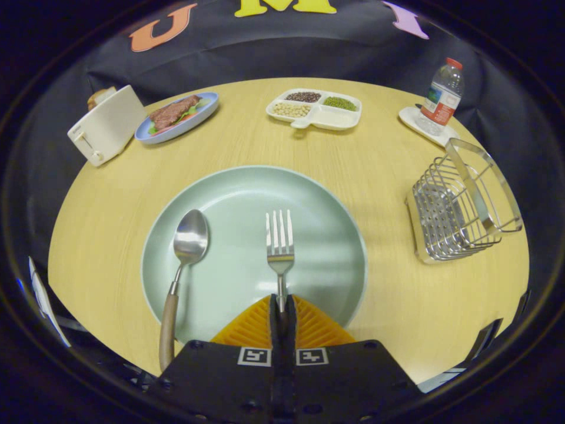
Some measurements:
Question: Estimate the true distance between the silver fork at pixel (281, 242) and the pale green plate at pixel (319, 194). Measure in centimetres.
Answer: They're about 6.1 centimeters apart.

Question: distance camera the silver fork at pixel (281, 242)
Measure in centimetres.
Answer: It's roughly 16.5 centimeters from the lens.

Question: For this image, determine the depth of the wooden-handled spoon at pixel (183, 259). Measure in centimetres.
Answer: The wooden-handled spoon at pixel (183, 259) sits about 15.4 centimeters away.

Question: Looking at this photo, what's the depth of the pale green plate at pixel (319, 194)? Measure in centimetres.
Answer: That's 17.4 centimeters.

Question: the depth at pixel (159, 118)? Measure in centimetres.
Answer: That's 29.1 centimeters.

Question: Judging from the image, how far is pixel (378, 172) from pixel (282, 129)? Measure in centimetres.
Answer: Best guess: 15.8 centimeters.

Question: Depth check: which is nearer the camera, pixel (234, 82) or pixel (435, 250)?
Answer: Looks like pixel (435, 250).

